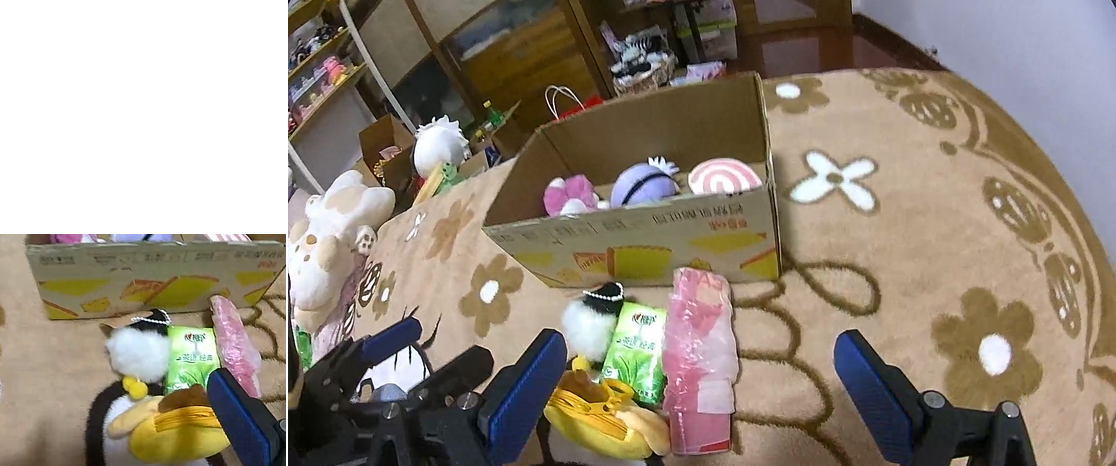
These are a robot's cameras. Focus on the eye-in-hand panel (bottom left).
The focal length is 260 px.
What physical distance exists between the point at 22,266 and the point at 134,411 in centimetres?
22.1

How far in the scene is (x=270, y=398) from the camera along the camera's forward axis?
261 mm

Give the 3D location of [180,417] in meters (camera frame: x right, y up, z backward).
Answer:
(0.026, -0.047, -0.177)

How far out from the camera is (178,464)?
22.7cm

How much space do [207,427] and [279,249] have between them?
16.3 cm

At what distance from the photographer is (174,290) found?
0.787 ft

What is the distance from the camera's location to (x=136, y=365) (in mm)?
222

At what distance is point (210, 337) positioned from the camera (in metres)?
0.245

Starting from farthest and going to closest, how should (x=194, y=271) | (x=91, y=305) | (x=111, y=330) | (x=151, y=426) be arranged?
(x=111, y=330)
(x=91, y=305)
(x=194, y=271)
(x=151, y=426)

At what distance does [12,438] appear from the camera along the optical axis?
210mm

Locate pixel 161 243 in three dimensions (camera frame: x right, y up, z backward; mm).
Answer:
(14, 75, -177)

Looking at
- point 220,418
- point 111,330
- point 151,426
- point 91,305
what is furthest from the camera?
point 111,330

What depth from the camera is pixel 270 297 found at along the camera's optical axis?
30.6 cm

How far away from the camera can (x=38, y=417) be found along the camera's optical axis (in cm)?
22.3

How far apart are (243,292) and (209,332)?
0.063 meters

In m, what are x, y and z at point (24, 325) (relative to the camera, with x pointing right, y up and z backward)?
(-0.123, 0.023, -0.255)

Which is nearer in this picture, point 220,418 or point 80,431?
point 220,418

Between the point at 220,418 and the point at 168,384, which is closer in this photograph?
the point at 220,418

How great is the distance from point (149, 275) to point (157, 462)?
0.509 ft

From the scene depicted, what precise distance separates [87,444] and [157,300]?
0.491 ft

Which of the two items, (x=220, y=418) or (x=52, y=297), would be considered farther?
(x=52, y=297)

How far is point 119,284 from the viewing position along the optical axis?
0.720 ft

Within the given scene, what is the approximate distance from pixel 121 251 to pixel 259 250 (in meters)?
0.119
